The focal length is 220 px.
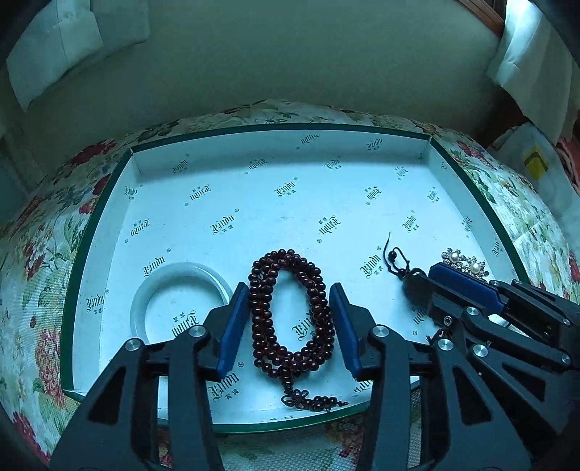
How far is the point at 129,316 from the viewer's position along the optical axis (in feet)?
0.341

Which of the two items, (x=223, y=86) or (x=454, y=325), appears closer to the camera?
(x=454, y=325)

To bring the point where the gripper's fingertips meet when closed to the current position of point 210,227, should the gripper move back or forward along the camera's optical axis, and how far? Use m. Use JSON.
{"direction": "forward", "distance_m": 0.025}

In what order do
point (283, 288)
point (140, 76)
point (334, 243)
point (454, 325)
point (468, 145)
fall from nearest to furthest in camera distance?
point (454, 325) < point (283, 288) < point (334, 243) < point (140, 76) < point (468, 145)

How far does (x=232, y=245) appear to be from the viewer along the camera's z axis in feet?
0.487

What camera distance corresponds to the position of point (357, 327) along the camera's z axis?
3.18 inches

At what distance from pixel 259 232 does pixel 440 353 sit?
131 millimetres

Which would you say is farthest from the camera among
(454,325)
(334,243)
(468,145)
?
(468,145)

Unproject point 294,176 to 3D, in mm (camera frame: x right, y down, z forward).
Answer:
(4, -50, 192)

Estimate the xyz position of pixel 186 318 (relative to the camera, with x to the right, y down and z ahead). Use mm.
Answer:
(-62, 50, 116)

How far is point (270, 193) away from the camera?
0.587 feet

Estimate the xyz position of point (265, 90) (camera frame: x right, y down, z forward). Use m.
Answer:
(-0.044, -0.260, 0.344)

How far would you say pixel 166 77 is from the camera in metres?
0.270

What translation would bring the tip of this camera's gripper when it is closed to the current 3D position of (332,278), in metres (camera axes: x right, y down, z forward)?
(0.028, -0.007, 0.007)

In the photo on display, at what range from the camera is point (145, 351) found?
61mm

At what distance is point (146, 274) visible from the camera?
130 millimetres

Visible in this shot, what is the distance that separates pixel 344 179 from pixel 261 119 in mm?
152

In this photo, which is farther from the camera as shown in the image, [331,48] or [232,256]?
[331,48]

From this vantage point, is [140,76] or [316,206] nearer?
[316,206]

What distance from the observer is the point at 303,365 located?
3.81 inches

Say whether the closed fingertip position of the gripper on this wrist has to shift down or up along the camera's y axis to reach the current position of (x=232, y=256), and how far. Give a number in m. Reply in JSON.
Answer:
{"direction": "up", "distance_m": 0.020}

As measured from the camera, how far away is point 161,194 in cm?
17.4

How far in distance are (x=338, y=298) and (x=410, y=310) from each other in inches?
2.49

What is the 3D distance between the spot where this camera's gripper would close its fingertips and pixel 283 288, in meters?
0.004

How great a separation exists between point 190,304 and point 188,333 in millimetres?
54

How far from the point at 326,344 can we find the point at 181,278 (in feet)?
0.311

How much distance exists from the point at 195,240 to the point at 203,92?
315mm
